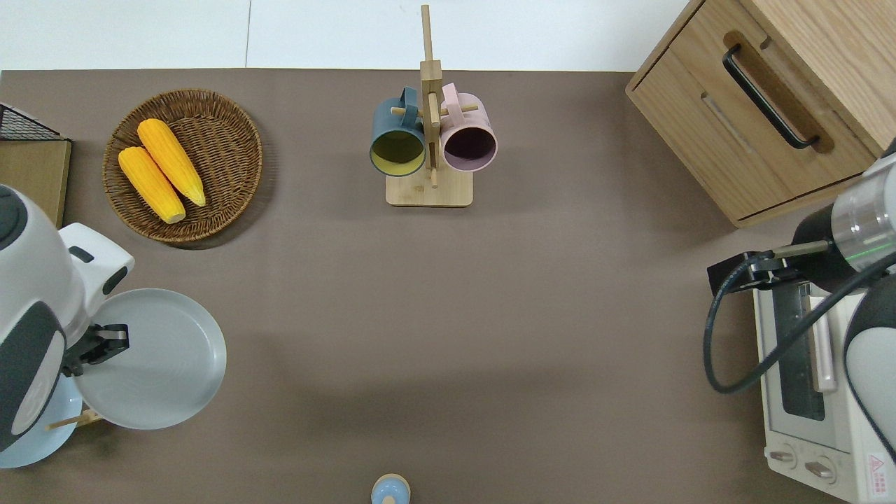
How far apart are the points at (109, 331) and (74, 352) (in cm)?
6.5
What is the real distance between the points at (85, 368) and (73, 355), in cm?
13.0
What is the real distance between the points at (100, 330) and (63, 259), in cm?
19.8
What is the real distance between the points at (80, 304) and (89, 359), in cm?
18.0
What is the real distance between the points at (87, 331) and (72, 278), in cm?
10.1
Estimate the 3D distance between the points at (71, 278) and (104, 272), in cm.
5.1
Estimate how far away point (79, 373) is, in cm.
56.3
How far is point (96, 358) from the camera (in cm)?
53.6
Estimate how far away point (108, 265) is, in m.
0.45
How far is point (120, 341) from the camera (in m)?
0.53
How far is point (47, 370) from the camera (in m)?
0.33
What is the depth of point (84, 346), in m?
0.47
